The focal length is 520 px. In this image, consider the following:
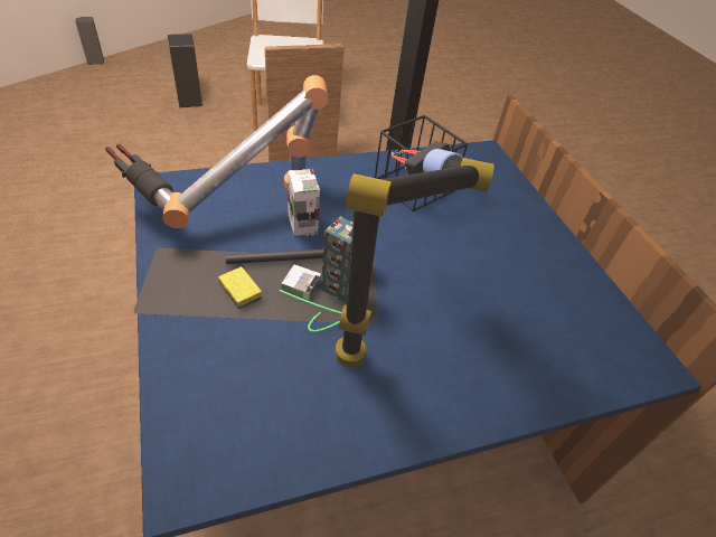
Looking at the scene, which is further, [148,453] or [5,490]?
[5,490]

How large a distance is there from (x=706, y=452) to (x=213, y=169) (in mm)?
2091

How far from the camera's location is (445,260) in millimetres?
1508

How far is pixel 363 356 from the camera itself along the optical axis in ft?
3.977

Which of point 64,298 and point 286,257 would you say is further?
point 64,298

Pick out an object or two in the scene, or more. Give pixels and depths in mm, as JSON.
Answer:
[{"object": "hammer", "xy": [274, 256], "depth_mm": 1423}, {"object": "box", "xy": [301, 282], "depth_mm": 1360}]

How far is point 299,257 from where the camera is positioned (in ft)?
4.721

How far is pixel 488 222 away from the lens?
1646 mm

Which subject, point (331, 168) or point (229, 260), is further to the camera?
point (331, 168)

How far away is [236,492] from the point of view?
1.006 meters

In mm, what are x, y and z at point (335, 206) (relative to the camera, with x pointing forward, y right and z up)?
(1630, -72, 195)

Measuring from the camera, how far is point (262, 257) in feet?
4.649

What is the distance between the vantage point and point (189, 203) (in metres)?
1.385

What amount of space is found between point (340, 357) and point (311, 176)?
53.2 centimetres

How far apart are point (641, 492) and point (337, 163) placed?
1.608 m

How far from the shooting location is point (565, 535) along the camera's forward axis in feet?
5.739

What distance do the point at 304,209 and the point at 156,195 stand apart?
40.1 centimetres

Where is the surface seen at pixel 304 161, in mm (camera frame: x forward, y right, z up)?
(1602, -164, 330)
